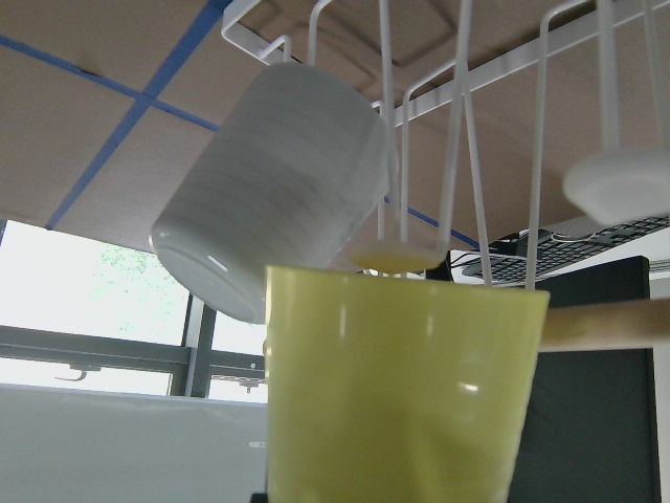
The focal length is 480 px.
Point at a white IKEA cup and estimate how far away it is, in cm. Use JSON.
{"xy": [289, 177], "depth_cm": 16.6}
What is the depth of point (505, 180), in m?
0.426
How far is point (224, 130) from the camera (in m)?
0.180
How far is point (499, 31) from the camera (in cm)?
25.9
